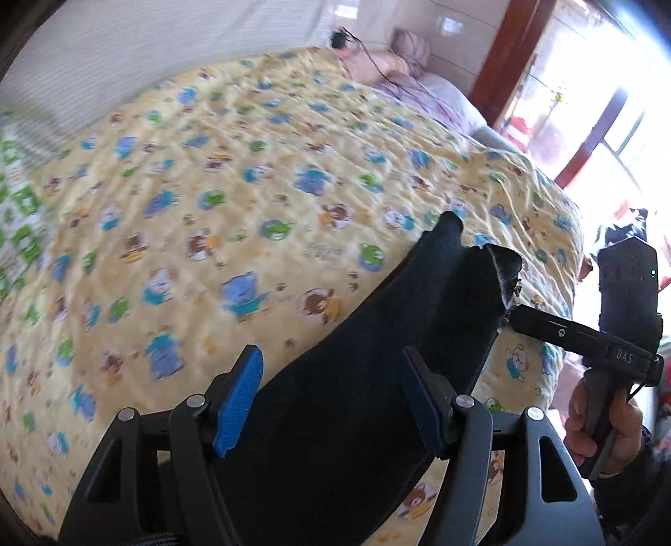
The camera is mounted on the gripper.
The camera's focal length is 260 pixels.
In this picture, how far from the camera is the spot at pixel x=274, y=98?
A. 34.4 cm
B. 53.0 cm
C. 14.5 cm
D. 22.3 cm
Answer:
A
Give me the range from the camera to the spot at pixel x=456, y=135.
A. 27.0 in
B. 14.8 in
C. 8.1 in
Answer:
B
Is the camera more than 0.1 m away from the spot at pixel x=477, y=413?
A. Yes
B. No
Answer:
B
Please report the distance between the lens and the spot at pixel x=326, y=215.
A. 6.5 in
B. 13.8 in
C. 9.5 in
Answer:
C
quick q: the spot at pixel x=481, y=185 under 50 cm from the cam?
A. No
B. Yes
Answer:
B
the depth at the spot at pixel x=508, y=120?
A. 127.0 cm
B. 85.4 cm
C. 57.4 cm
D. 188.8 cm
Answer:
A
